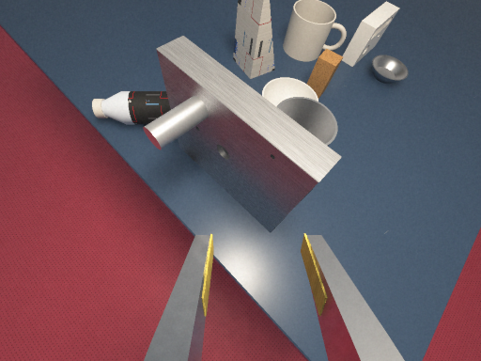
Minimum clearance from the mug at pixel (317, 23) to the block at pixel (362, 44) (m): 0.015
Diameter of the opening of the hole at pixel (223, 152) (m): 0.022
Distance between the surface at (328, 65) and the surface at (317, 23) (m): 0.189
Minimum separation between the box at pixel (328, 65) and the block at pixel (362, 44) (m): 0.118
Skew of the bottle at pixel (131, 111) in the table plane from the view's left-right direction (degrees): 6
